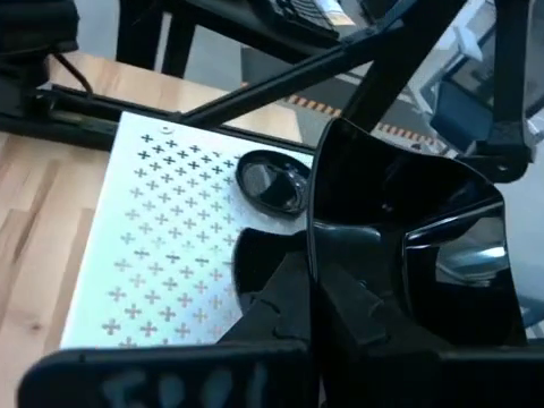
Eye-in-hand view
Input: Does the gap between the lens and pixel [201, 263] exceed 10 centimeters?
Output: yes
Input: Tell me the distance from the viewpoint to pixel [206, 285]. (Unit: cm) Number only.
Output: 19.5
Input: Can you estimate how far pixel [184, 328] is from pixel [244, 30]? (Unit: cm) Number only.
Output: 58.6
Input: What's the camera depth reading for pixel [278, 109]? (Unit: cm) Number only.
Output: 61.2
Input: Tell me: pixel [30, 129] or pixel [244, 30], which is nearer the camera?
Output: pixel [30, 129]
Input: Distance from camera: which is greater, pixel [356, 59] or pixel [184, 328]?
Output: pixel [356, 59]
